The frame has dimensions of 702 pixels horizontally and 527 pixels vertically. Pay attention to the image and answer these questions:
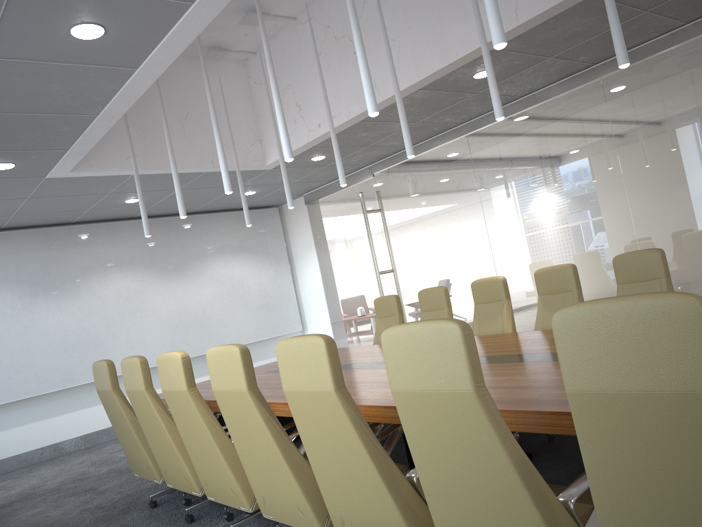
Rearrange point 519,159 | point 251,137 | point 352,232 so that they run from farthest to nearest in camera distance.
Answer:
point 352,232
point 251,137
point 519,159

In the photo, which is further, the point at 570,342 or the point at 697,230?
the point at 697,230

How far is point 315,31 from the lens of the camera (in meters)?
7.28

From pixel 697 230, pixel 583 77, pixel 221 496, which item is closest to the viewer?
pixel 221 496

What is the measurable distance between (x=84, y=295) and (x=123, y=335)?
0.88m

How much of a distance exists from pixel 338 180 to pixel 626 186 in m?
5.11

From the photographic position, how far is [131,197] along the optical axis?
8797 millimetres

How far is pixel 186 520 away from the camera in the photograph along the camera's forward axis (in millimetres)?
4871

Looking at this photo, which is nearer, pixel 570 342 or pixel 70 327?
pixel 570 342

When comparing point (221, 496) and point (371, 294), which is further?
point (371, 294)

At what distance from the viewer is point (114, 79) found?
4.63 meters

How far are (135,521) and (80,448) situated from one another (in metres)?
4.80

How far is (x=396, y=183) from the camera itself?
962cm

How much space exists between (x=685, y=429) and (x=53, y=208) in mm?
8556

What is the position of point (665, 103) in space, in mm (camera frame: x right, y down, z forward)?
(3321, -1691, 6423)

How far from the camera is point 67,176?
22.8 feet

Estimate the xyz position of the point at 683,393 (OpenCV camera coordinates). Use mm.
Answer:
(850, 332, 1555)

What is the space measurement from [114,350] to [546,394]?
27.3 ft

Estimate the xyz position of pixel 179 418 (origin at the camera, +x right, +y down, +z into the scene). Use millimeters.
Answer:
(-1191, 1076, 4233)

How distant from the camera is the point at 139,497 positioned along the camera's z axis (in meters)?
5.96

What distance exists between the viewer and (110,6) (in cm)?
361

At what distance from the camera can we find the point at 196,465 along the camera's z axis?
437 centimetres

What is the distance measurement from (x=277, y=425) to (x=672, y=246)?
5.13 metres
